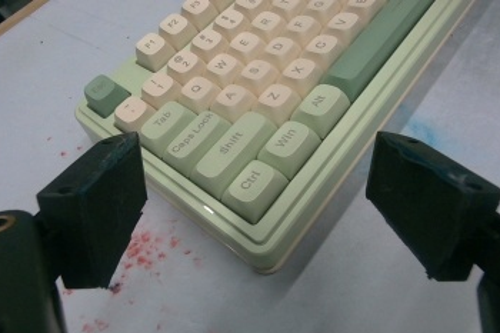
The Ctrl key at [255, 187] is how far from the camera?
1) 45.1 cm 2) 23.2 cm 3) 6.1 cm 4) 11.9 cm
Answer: 4
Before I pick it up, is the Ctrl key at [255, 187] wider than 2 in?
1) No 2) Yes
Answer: 1
